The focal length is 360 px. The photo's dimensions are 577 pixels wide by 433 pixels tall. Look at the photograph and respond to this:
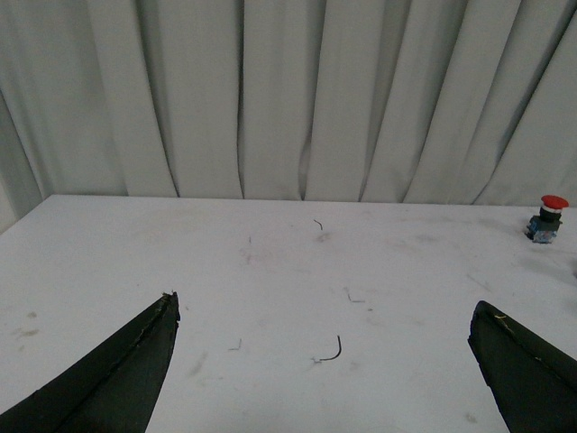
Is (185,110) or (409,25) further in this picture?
(185,110)

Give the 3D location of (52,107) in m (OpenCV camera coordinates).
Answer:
(-0.383, -0.185, 0.578)

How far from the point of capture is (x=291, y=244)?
572 millimetres

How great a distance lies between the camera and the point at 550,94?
0.569m

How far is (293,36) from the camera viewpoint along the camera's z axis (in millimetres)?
512

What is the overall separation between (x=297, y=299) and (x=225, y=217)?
0.234 metres

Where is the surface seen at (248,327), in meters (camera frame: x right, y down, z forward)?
(-0.047, 0.125, 0.421)

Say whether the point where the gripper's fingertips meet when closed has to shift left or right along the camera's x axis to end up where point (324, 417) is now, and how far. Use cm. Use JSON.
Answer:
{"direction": "right", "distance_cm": 2.4}

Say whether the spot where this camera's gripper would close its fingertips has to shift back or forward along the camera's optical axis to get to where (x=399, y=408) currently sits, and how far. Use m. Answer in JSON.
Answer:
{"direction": "forward", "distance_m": 0.240}

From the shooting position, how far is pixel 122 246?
0.552 metres

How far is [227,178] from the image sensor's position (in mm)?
662

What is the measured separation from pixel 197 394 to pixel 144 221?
0.357 meters

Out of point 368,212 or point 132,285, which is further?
point 368,212

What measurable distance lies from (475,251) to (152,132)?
0.563 m

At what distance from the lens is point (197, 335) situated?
0.409 metres

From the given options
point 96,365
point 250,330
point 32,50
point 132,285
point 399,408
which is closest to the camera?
point 96,365

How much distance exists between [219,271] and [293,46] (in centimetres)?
34.1

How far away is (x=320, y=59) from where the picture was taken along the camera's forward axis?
1.727 ft

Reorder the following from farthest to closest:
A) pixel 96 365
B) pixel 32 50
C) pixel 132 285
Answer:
pixel 32 50 → pixel 132 285 → pixel 96 365

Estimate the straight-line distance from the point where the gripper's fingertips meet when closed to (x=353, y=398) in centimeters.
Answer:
29.4

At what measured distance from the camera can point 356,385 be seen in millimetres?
361

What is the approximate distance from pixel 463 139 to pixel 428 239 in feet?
0.583

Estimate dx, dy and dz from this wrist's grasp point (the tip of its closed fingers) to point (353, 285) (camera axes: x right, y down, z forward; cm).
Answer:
(8.0, 6.7, 39.3)

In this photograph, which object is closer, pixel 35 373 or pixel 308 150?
pixel 35 373

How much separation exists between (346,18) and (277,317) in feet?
1.348

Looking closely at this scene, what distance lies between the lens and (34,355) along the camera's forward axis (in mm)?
377

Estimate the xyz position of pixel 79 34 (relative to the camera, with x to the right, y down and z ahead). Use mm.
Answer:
(-307, -274, 523)
